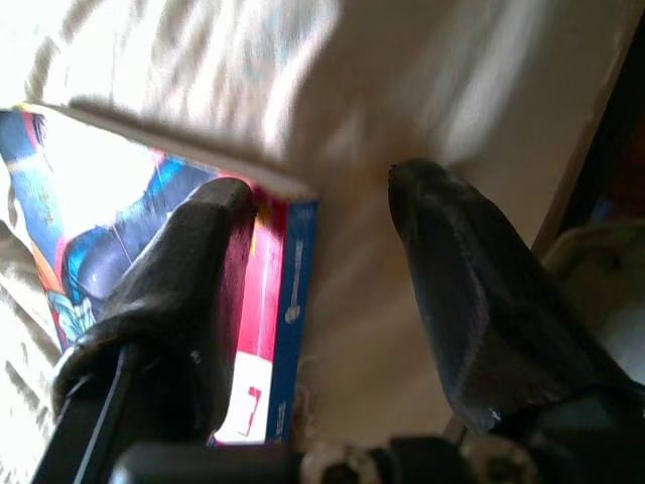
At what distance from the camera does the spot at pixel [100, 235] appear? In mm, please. ~157 mm.
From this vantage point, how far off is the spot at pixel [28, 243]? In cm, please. ~18.9 cm.
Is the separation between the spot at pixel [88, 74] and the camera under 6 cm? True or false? False.
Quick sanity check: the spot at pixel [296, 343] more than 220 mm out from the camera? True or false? False.
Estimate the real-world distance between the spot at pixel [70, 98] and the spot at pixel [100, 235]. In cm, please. ~5.4 cm.
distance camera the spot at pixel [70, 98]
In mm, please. ~153 mm.
